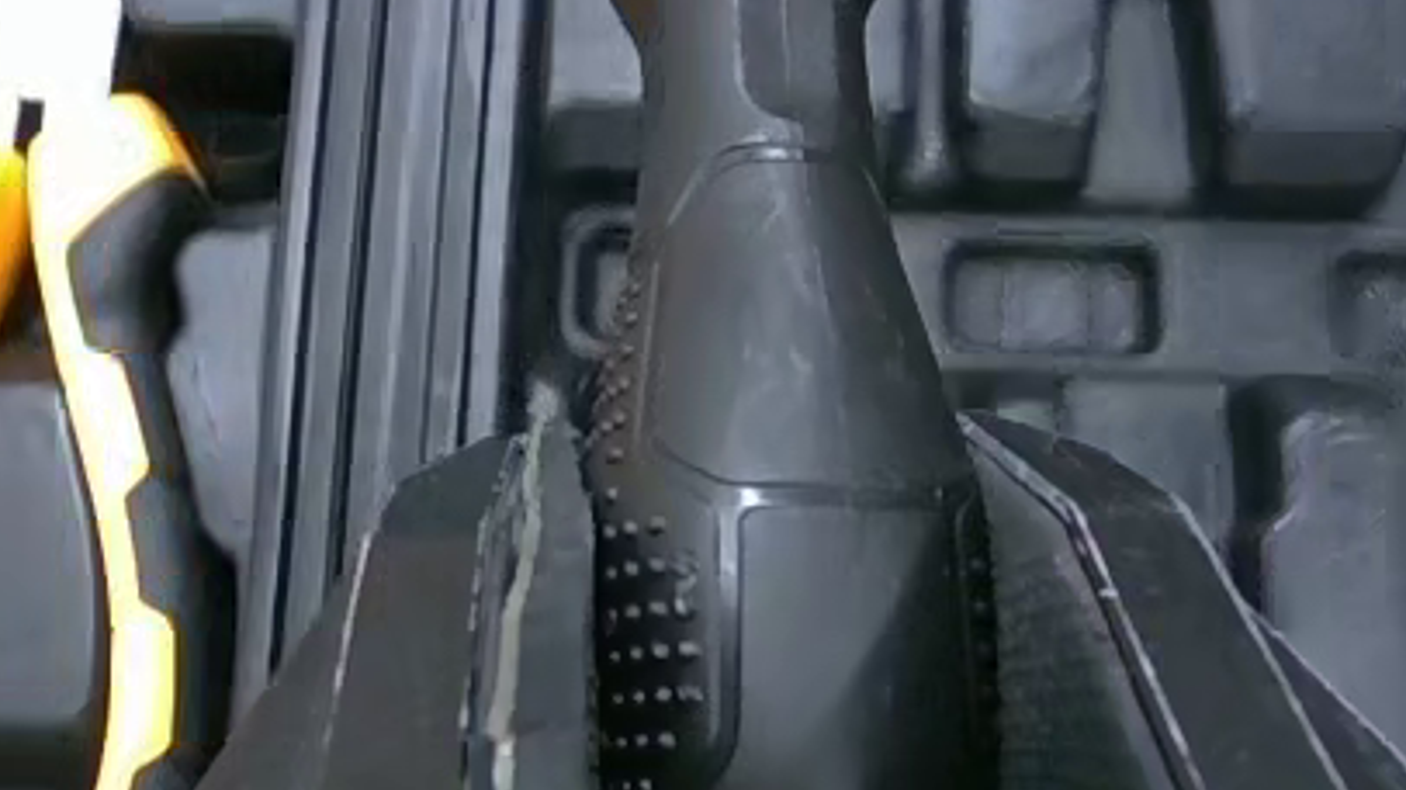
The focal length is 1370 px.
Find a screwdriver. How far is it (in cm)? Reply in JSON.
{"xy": [791, 549], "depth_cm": 7.7}
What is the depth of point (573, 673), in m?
0.065
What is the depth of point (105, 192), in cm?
14.5
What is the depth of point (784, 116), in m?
0.091
